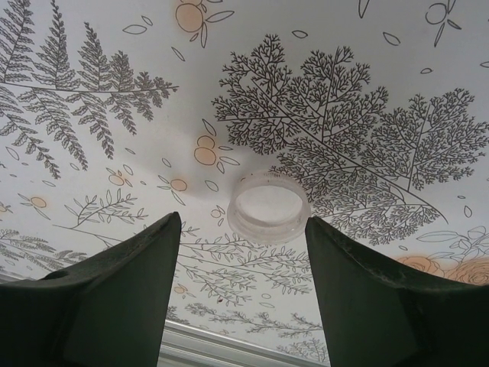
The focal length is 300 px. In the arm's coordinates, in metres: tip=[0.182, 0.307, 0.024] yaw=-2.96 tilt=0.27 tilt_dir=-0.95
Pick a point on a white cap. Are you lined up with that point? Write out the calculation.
White cap: at (268, 207)
Going straight down, the gripper lands at: (245, 204)
Offset right in the picture ≈ 0.013 m
Offset up in the picture ≈ -0.001 m
Picture right, in the arm's axes = (cos(yaw), sin(yaw)) = (cos(-2.96), sin(-2.96)) = (-0.984, -0.181)
Picture up, in the arm's axes = (-sin(yaw), cos(yaw)) = (0.181, -0.984)
Move = offset right · picture right + offset up · picture up = 0.013 · (-0.984, -0.181) + (-0.001) · (0.181, -0.984) = (-0.013, -0.001) m
New position = tip + move = (0.182, 0.307) + (-0.013, -0.001) = (0.169, 0.306) m
Distance to move = √((-0.013)² + (-0.001)²) = 0.013 m
Lined up (within 0.02 m)? 0.013 < 0.02, so yes
